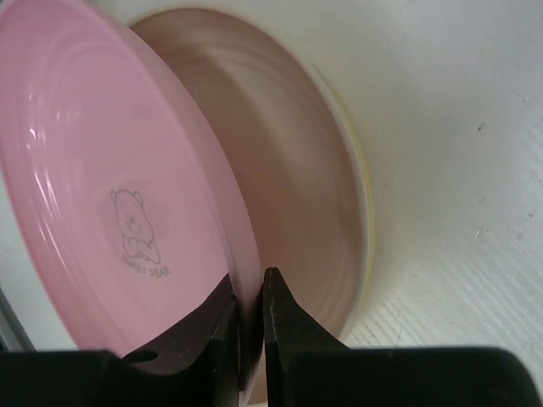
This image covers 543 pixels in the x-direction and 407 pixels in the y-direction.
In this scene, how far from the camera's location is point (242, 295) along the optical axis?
4.53 inches

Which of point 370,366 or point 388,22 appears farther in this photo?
point 388,22

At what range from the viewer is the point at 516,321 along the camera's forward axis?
0.535ft

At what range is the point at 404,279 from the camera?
0.18 m

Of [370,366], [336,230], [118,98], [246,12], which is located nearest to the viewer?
[370,366]

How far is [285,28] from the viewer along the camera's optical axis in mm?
202

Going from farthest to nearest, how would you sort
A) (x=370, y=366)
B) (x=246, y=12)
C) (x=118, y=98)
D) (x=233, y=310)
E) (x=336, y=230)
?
(x=246, y=12) > (x=336, y=230) > (x=118, y=98) > (x=233, y=310) > (x=370, y=366)

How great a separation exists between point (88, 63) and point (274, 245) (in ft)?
0.38

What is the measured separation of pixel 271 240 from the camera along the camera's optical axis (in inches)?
8.26

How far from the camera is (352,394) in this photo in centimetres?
3.1

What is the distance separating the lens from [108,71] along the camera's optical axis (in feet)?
0.52

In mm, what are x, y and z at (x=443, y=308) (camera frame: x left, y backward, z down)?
(-75, -177, 46)

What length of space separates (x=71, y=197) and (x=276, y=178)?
0.10 meters

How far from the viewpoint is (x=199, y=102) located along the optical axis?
0.22 m

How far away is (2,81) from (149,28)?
3.20 inches

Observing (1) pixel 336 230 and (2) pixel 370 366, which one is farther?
(1) pixel 336 230

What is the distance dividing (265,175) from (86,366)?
0.18 metres

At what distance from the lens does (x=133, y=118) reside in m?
0.16

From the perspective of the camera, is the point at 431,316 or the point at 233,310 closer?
the point at 233,310

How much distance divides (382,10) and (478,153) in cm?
7.3

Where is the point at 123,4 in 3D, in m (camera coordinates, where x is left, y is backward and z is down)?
(0.091, -0.254, -0.122)

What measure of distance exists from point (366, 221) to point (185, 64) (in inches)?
4.91

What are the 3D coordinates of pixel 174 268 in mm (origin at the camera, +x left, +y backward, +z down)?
(42, -176, 28)
